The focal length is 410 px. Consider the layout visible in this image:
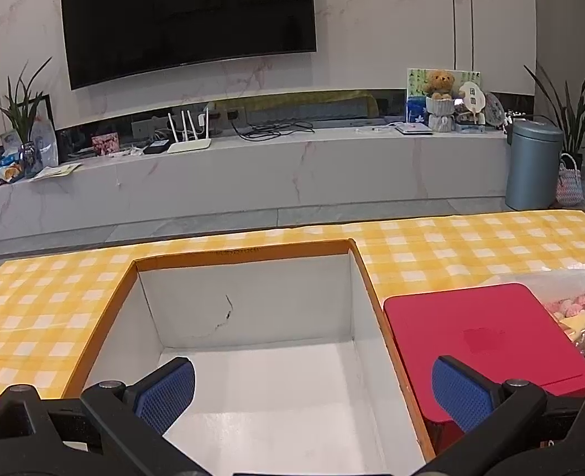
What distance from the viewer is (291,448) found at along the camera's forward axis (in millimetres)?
291

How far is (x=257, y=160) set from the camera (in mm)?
1720

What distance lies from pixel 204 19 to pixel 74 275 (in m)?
1.412

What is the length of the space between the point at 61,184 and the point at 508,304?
196.2cm

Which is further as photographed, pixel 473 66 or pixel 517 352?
pixel 473 66

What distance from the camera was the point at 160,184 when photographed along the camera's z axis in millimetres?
1755

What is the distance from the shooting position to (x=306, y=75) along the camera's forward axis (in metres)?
1.796

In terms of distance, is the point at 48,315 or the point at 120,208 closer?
the point at 48,315

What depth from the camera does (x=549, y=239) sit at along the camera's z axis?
56.4 centimetres

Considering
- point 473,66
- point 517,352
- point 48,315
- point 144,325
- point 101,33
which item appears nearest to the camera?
point 517,352

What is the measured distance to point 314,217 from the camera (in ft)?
5.608

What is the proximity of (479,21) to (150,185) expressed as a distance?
1.734m

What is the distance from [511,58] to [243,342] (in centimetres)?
202.7

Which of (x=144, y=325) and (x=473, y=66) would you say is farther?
(x=473, y=66)

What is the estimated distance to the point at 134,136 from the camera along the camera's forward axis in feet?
6.180

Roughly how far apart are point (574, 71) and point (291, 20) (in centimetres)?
153.6

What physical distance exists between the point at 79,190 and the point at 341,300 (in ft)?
5.730

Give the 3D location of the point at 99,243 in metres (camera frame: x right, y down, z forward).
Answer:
(-0.847, 0.016, 1.680)

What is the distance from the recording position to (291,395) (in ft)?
1.117

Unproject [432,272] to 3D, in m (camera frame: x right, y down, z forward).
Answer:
(0.180, 0.043, 0.511)

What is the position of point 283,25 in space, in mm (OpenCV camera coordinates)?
(-45, -908, 1601)

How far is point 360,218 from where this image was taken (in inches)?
65.28

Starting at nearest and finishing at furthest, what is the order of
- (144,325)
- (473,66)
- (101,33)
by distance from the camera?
(144,325)
(101,33)
(473,66)
